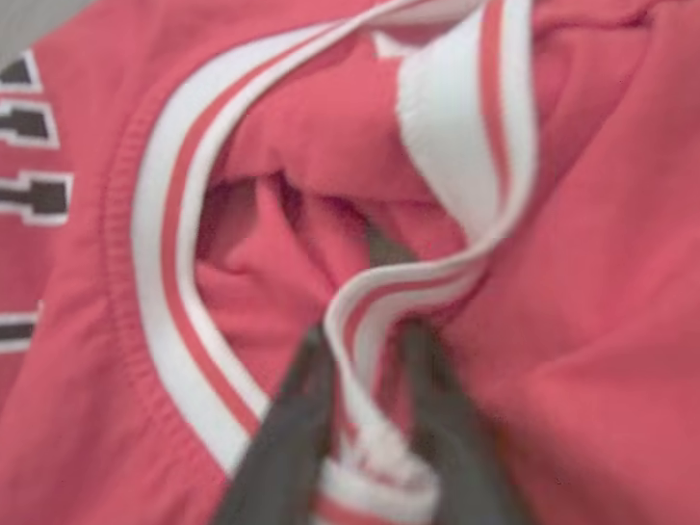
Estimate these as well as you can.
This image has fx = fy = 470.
- What's the camera depth reading for the spot at x=157, y=100?
- roughly 13 cm
- So how far away from us is the spot at x=127, y=31 in this picture?
- roughly 16 cm
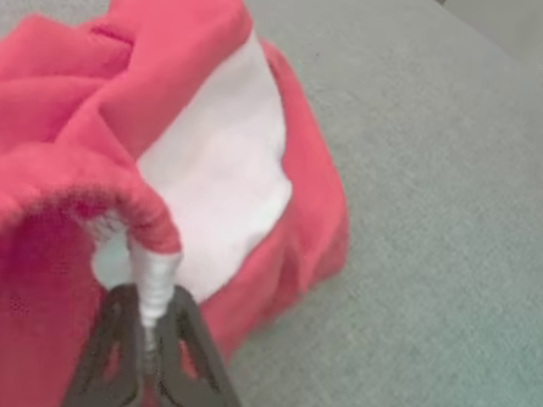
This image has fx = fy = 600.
- What's the camera depth reading for the spot at x=397, y=308?
- roughly 23 cm
- So how far away from us is the spot at x=361, y=293 in this picture?
- roughly 22 cm
